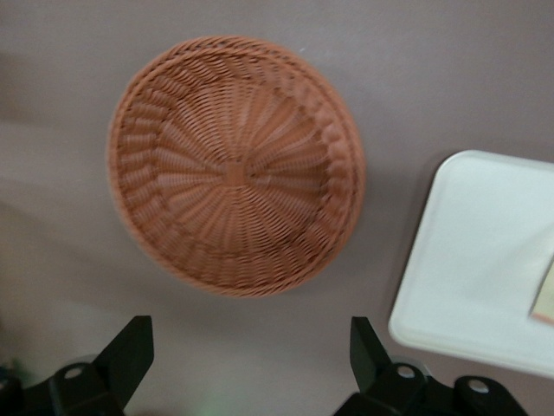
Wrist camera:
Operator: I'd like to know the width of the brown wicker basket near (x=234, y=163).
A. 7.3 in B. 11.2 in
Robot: B
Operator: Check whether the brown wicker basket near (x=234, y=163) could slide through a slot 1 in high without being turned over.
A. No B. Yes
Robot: A
